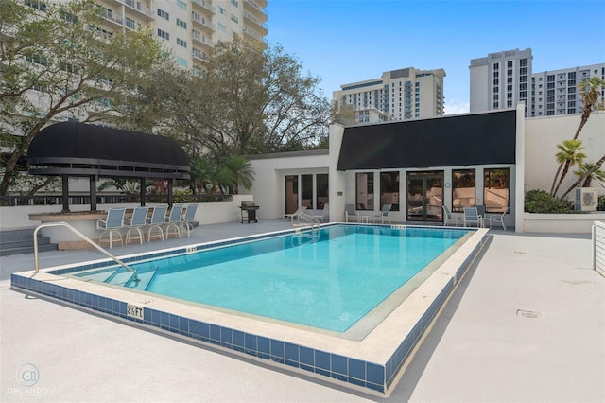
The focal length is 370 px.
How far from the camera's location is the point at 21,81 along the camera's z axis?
14.7 meters

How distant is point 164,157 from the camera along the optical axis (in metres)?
13.5

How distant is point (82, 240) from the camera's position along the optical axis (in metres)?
10.8

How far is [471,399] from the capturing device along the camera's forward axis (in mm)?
2752

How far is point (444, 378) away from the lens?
10.1 feet

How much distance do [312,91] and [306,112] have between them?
169 cm

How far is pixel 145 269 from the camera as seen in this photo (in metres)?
7.93

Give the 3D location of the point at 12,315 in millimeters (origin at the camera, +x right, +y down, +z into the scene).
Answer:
(-3778, 1485, 4824)

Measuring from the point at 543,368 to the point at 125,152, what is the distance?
40.5 feet

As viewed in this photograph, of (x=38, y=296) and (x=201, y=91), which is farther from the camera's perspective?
(x=201, y=91)

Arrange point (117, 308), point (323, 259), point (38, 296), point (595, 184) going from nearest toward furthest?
1. point (117, 308)
2. point (38, 296)
3. point (323, 259)
4. point (595, 184)

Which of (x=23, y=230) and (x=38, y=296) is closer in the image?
(x=38, y=296)

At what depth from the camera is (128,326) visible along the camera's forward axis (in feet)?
14.4

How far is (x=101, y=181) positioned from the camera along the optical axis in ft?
67.4

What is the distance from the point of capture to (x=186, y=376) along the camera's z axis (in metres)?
3.17

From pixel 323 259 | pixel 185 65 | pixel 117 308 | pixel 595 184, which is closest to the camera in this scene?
pixel 117 308

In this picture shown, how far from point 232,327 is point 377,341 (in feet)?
4.74

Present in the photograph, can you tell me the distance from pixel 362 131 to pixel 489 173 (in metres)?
6.02

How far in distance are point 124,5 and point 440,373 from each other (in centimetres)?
4653

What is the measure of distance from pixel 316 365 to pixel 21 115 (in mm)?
18212

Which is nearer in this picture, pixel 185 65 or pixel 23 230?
pixel 23 230

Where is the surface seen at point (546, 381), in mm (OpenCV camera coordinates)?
(1996, 1471, 3021)

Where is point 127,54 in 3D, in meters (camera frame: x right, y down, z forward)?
(-7.52, -6.31, 15.88)
